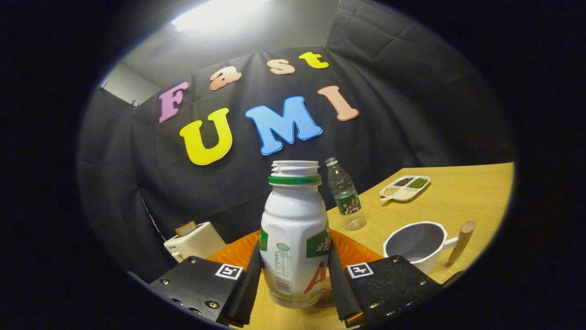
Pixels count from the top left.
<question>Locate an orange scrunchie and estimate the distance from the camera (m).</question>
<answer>I can't find the orange scrunchie in this picture.</answer>
<question>Find a white juice bottle and give the pixel.</question>
<answer>(295, 238)</answer>
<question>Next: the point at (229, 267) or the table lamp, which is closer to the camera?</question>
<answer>This image doesn't seem to have a table lamp in it.</answer>
<question>So how far away from us is the point at (296, 261) in this picture?</question>
<answer>0.086 m</answer>
<question>How long would a straight line from the point at (267, 235) to the point at (409, 178) be?</question>
<answer>0.520 m</answer>
<question>Checking: how far is the cream toaster from my camera right now?</question>
<answer>0.297 m</answer>
